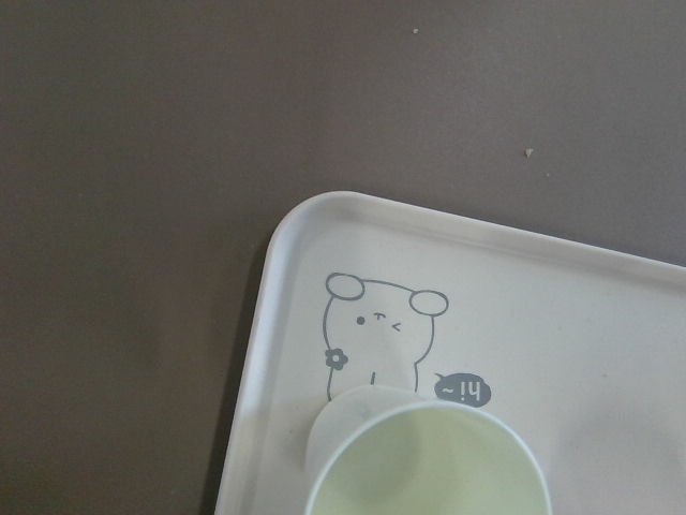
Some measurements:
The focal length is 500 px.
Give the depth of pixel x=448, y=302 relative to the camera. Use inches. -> Maybe 9.5 in.
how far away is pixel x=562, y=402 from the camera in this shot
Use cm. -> I'd estimate 24.8 cm.
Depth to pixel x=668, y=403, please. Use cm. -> 25.8 cm from the camera.
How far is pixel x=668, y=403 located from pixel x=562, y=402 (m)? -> My estimate is 0.061 m.
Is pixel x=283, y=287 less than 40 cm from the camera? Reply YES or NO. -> YES.
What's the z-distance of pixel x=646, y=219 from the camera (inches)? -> 10.5 in from the camera.
